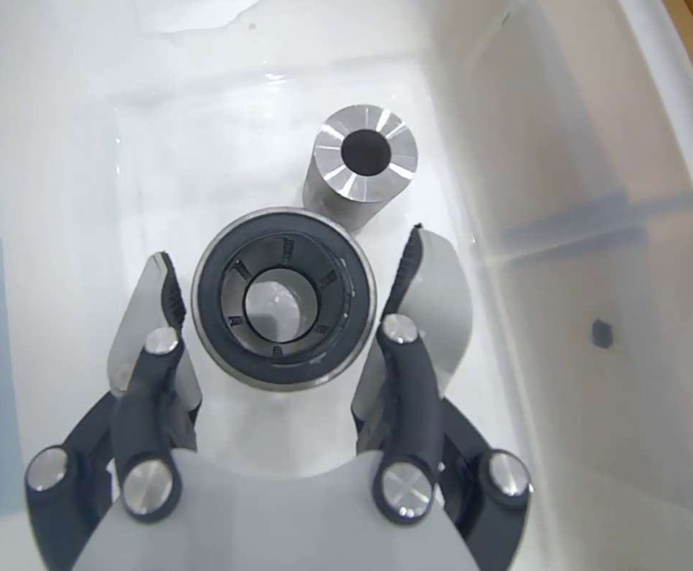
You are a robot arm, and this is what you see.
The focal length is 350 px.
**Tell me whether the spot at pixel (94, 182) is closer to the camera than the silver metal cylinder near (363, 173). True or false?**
False

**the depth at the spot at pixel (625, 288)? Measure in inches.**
4.6 in

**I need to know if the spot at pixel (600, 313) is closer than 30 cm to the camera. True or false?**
True

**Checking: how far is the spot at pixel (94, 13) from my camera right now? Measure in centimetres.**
10.4 cm

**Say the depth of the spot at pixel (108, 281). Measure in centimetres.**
14.6 cm

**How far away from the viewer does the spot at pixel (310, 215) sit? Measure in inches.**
3.8 in

